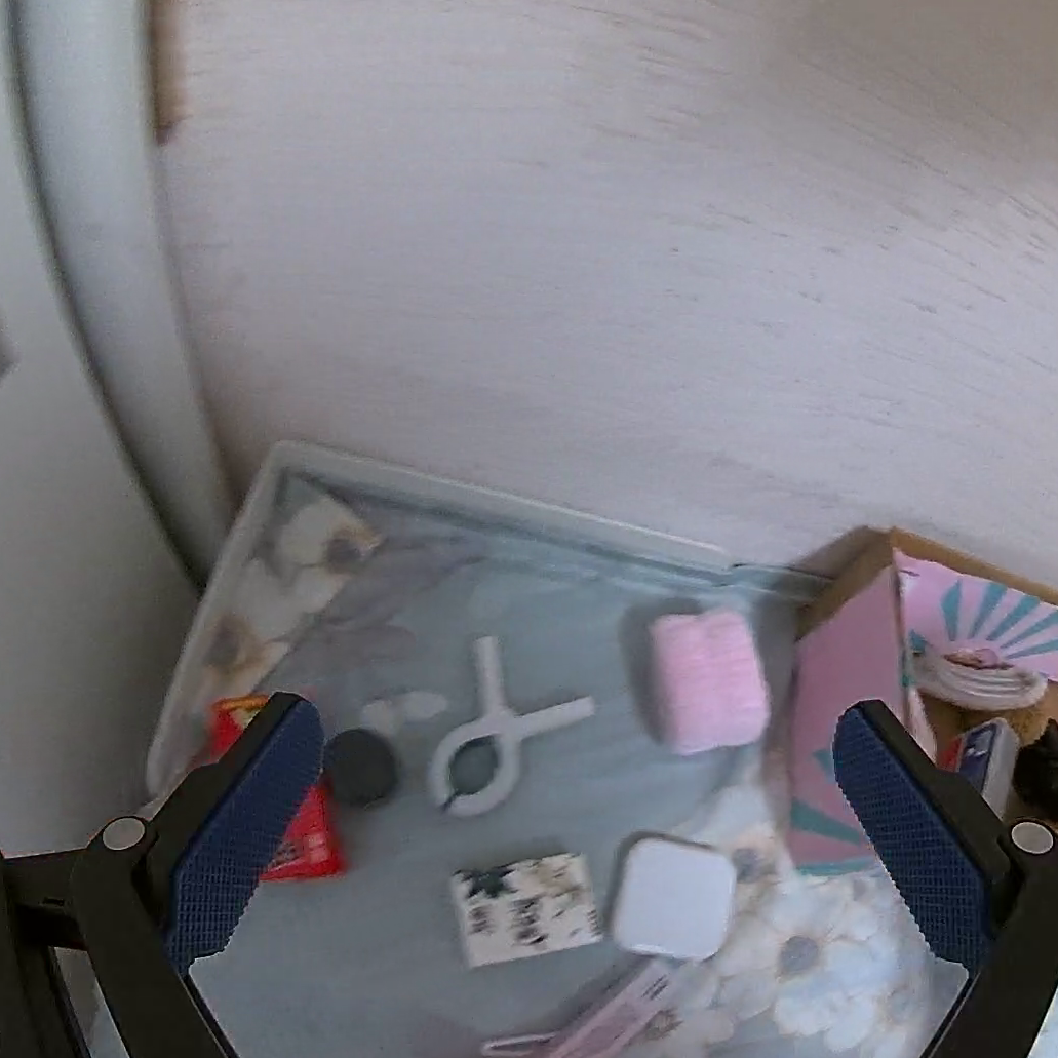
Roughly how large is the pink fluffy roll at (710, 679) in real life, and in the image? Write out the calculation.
Physical size ≈ 7.3 cm
Edge pixels: (703, 615), (718, 746)
Size in pixels = sqrt((718 - 703)^2 + (746 - 615)^2) = 132 px
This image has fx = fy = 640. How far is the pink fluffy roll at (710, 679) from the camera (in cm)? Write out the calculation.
Depth = focal length * physical size / size in pixels = 640 * 7.3 / 132 = 35.4 cm
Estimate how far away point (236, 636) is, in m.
0.300
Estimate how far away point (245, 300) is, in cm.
25.1
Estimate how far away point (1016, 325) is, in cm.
23.1
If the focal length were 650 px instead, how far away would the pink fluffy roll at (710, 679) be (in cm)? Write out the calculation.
Depth = focal length * physical size / size in pixels = 650 * 7.3 / 132 = 35.9 cm
